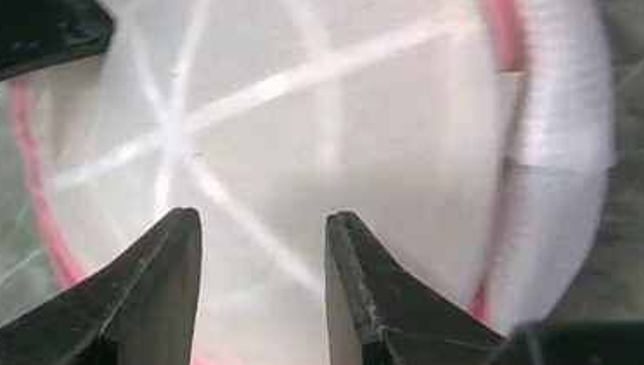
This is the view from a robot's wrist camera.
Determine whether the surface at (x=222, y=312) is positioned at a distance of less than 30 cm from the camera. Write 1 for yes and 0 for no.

1

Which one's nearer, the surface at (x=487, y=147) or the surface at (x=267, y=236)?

surface at (x=487, y=147)

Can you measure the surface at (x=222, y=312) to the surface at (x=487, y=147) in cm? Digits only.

7.8

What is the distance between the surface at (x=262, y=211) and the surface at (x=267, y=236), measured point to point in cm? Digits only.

0.6

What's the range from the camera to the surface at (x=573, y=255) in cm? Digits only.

15.8

